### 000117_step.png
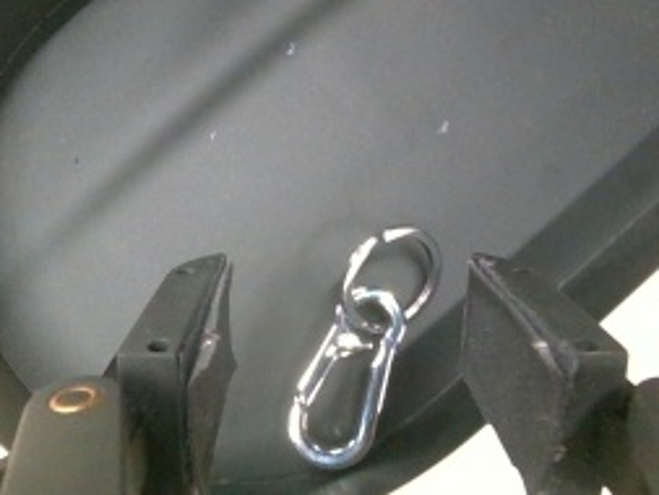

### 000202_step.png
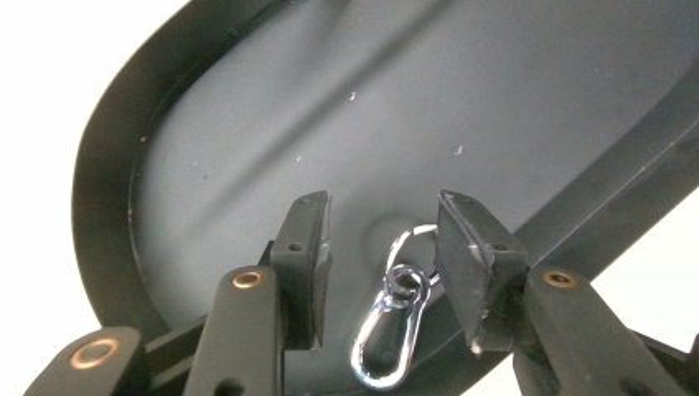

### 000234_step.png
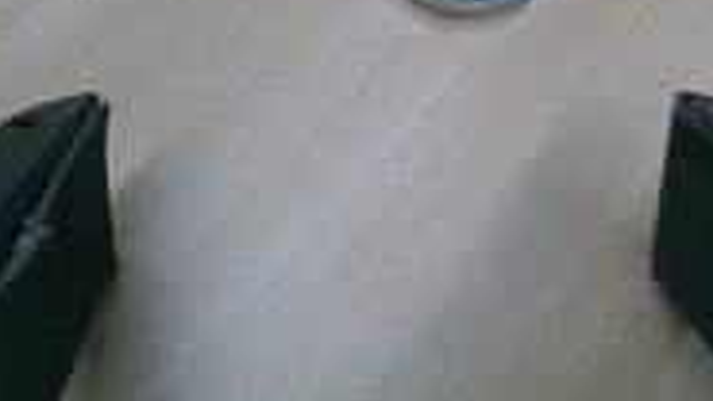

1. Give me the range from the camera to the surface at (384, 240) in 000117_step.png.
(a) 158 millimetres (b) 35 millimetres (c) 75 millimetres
(a) 158 millimetres
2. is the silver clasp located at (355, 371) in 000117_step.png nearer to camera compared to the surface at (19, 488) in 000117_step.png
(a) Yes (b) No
(b) No
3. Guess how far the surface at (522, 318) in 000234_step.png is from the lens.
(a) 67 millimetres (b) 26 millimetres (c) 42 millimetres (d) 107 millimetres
(d) 107 millimetres
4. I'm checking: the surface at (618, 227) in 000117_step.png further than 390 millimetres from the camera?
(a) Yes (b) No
(b) No
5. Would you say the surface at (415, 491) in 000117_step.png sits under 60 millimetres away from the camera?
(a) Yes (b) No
(b) No
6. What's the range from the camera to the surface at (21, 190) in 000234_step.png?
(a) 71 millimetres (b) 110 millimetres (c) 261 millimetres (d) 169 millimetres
(a) 71 millimetres
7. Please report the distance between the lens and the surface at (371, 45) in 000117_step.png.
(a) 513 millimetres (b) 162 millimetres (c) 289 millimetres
(b) 162 millimetres
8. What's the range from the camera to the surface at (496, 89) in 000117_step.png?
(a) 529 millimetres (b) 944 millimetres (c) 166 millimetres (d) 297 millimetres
(c) 166 millimetres
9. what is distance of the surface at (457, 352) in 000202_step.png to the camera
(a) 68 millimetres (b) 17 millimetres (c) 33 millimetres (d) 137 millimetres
(d) 137 millimetres
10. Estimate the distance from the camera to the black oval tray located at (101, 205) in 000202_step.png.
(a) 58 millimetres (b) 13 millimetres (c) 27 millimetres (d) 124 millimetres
(d) 124 millimetres
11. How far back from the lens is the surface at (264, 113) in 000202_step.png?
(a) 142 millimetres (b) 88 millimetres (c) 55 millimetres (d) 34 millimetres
(a) 142 millimetres
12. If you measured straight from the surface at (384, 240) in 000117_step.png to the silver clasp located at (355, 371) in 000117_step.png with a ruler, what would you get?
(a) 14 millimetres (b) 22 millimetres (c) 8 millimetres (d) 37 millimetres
(d) 37 millimetres
